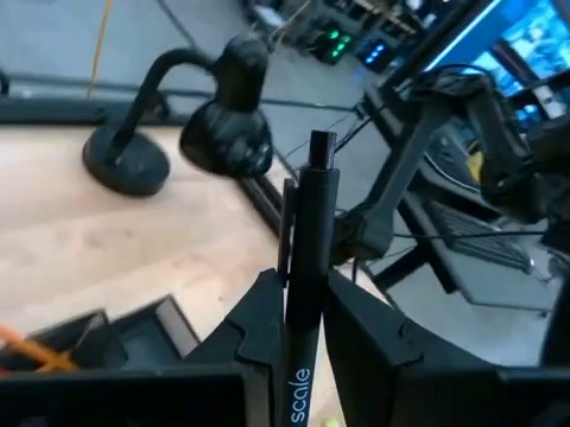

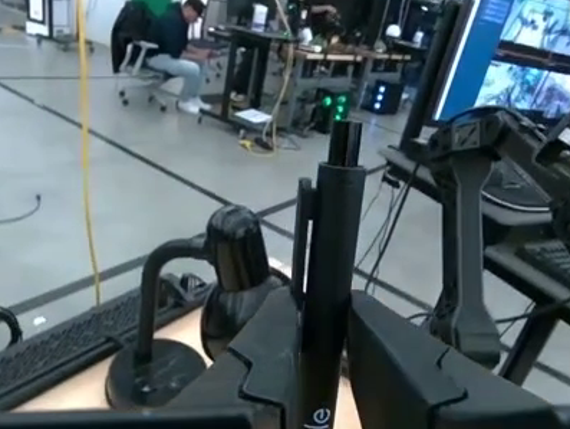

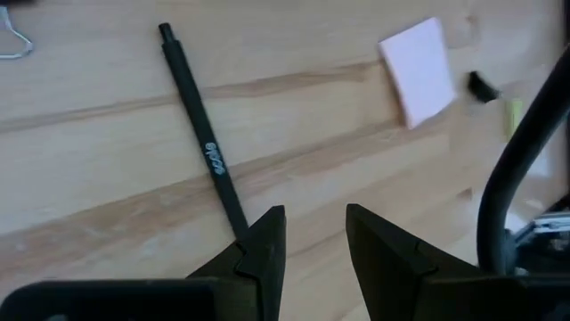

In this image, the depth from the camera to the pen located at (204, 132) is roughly 0.16 m.
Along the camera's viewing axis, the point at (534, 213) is 0.38 m out.
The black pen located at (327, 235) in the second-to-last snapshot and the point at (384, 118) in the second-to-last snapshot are 5.99 m apart.
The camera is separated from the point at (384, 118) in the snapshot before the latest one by 5.85 m.
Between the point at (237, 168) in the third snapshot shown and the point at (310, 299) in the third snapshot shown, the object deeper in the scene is the point at (310, 299) in the third snapshot shown.
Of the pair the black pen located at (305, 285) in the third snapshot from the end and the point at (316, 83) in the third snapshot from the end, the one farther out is the point at (316, 83) in the third snapshot from the end.
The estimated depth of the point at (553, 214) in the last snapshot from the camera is 0.39 m.
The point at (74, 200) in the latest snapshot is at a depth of 0.14 m.
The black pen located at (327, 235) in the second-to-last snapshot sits 0.10 m from the camera.
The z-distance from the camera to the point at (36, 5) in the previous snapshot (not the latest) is 5.90 m.
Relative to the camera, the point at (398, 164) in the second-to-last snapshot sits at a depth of 1.27 m.
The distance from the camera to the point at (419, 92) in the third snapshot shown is 0.25 m.
